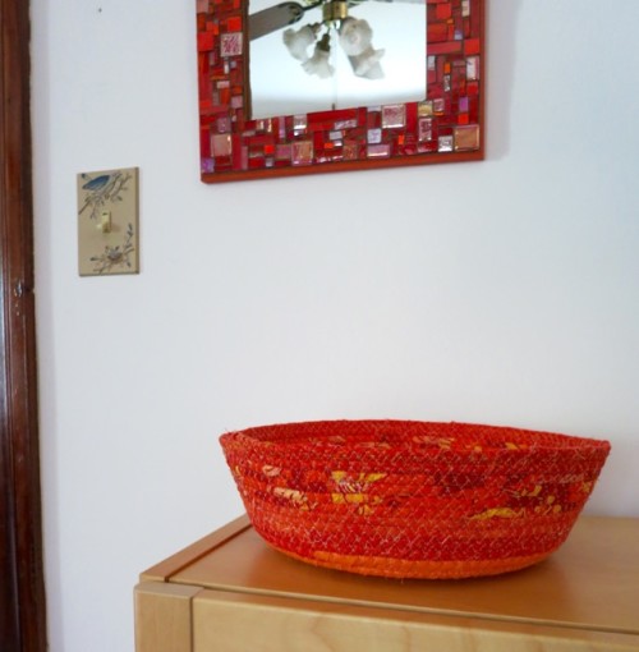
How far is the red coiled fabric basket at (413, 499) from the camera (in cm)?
54.6
